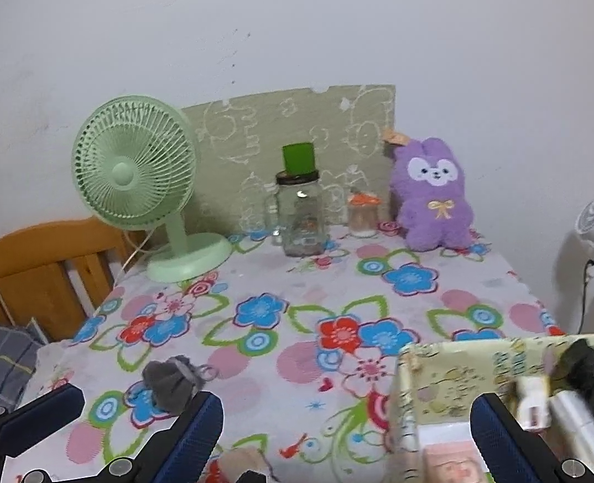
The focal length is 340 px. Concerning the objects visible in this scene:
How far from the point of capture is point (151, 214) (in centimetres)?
50.2

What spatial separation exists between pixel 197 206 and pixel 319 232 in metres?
0.297

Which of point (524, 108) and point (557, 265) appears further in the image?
point (557, 265)

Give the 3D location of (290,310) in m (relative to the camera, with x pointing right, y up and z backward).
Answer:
(-0.010, -0.090, -0.443)

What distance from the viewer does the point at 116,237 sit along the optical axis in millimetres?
707

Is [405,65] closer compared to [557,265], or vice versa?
[405,65]

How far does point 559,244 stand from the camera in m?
0.665

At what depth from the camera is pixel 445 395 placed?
21.9 centimetres

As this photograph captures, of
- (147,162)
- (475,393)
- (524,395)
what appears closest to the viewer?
(524,395)

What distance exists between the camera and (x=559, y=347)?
7.44 inches

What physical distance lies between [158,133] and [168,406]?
35.3 cm

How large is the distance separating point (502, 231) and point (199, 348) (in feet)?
2.193

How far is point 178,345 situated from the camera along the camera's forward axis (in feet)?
1.336

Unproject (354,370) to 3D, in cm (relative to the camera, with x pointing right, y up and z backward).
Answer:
(5.8, -13.2, -32.8)

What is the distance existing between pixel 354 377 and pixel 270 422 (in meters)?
0.098

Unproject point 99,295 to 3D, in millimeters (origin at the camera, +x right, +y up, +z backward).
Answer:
(-528, -115, -787)

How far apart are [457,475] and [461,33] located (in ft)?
2.307

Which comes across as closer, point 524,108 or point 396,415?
point 396,415

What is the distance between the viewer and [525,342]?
0.639 feet

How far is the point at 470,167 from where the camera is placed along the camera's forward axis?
0.630 metres

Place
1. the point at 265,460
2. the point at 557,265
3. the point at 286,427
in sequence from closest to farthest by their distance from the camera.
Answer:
1. the point at 265,460
2. the point at 286,427
3. the point at 557,265

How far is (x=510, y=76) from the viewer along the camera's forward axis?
1.764 feet

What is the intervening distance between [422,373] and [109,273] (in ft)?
2.645
